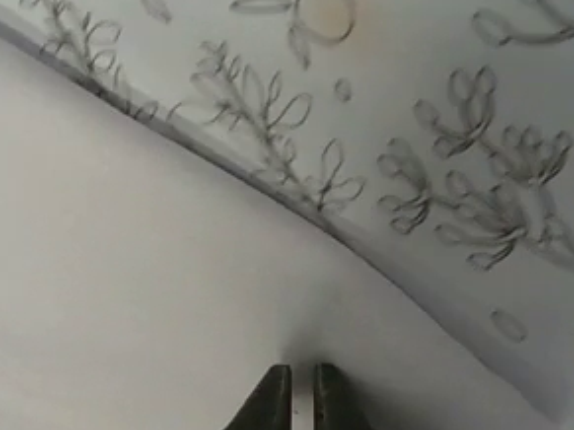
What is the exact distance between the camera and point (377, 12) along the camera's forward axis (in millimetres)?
111

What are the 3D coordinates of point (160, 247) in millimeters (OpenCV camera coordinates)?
(-24, 6, 148)

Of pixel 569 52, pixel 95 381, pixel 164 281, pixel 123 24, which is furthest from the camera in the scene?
pixel 95 381

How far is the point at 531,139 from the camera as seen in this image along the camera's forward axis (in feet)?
0.36

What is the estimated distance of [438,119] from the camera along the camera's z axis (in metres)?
0.12

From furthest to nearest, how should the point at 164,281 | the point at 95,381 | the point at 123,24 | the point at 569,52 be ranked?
the point at 95,381, the point at 164,281, the point at 123,24, the point at 569,52

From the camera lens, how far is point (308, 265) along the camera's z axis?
0.450 ft

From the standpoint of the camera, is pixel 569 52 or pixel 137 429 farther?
pixel 137 429

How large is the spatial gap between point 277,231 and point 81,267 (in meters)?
0.05

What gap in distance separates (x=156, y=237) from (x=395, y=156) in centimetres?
5.1

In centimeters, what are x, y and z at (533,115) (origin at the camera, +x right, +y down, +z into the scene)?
(3.5, -1.4, 11.0)

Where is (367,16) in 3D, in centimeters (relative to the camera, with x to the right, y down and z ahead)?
(1.1, -2.8, 11.2)

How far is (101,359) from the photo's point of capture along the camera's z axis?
0.563ft

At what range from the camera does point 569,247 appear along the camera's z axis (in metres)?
0.12

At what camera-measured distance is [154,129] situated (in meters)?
0.14

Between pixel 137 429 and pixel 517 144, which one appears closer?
pixel 517 144

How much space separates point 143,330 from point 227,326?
2.1 cm

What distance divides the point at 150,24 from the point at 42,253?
0.06m

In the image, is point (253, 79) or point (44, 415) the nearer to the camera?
point (253, 79)

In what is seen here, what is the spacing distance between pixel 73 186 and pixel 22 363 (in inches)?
2.31

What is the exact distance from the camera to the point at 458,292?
129 mm

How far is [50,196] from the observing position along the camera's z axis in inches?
5.98
